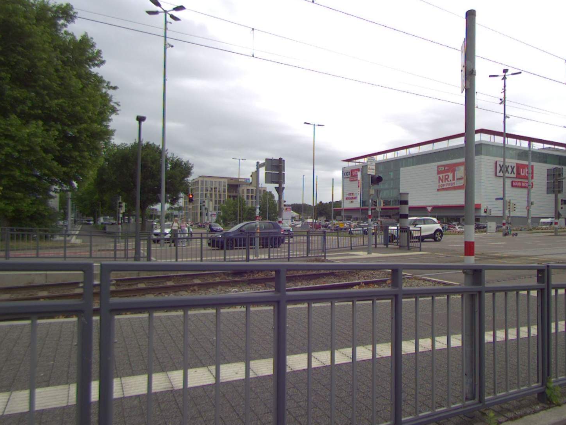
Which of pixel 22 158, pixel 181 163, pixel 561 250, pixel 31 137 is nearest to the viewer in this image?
pixel 561 250

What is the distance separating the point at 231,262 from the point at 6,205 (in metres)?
20.7

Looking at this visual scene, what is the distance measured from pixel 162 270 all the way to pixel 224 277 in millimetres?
2506

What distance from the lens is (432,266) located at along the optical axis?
34.6ft

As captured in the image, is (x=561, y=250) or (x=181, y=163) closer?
(x=561, y=250)

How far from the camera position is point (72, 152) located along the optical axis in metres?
26.8

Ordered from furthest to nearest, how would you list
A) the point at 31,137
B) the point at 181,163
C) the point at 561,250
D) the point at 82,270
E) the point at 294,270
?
1. the point at 181,163
2. the point at 31,137
3. the point at 561,250
4. the point at 294,270
5. the point at 82,270

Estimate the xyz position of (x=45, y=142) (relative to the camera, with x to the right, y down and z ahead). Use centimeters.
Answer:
(-1506, -427, 2569)

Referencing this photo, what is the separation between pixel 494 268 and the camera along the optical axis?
1008 centimetres

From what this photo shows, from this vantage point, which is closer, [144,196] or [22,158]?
[22,158]

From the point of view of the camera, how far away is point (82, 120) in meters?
27.2

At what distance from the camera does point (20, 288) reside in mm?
8535

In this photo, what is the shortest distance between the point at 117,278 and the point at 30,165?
20.6 meters

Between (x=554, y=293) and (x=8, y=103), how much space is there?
32.4 metres

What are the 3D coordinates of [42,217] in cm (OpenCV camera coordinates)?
(-1651, 35, 2783)

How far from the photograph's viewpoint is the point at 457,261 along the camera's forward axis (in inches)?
455

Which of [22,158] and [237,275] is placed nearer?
[237,275]

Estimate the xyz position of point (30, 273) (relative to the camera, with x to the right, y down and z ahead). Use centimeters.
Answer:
(-583, 135, 938)

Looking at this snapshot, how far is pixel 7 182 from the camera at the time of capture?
25.8m

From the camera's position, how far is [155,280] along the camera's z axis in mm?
9634

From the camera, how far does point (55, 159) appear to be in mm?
25309

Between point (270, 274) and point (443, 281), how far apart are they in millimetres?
4033

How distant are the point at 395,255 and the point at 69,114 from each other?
78.9ft
